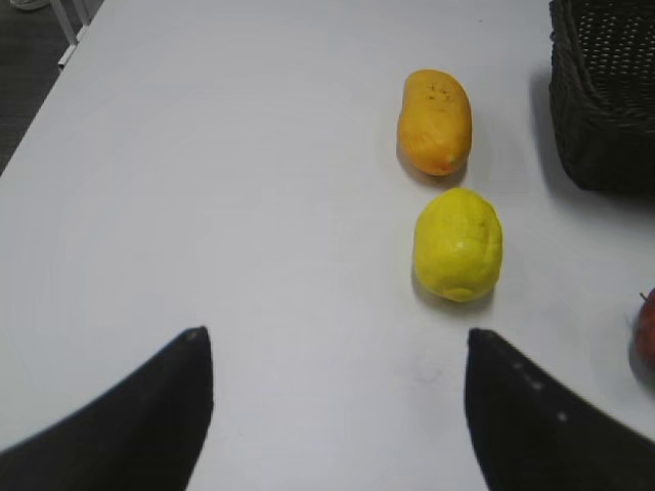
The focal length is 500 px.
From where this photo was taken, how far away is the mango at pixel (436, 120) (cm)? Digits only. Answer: 43.4
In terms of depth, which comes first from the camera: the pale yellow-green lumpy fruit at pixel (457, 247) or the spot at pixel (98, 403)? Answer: spot at pixel (98, 403)
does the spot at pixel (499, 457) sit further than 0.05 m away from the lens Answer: Yes.
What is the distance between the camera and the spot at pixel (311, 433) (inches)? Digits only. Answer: 13.0
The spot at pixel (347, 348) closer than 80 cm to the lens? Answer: Yes.
